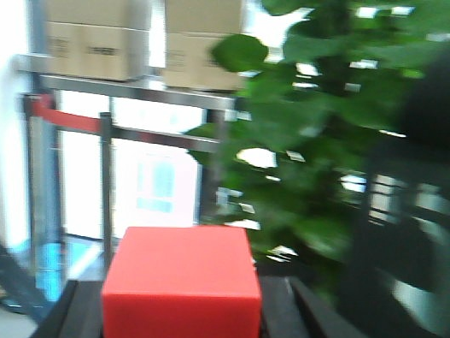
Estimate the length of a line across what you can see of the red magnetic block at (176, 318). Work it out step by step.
Physical size ≈ 3.2 cm
Opposite edges: (104, 318), (259, 318)
Size in the image = 259 - 104 = 155 px
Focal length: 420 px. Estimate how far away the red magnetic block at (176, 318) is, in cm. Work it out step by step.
Distance from the camera = focal length · physical size / size in the image = 420 · 3.2 / 155 = 8.7 cm
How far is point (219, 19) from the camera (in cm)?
114.1
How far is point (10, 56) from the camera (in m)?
1.801
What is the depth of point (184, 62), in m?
1.221
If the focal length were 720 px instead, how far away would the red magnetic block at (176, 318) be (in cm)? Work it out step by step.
Distance from the camera = focal length · physical size / size in the image = 720 · 3.2 / 155 = 14.9 cm
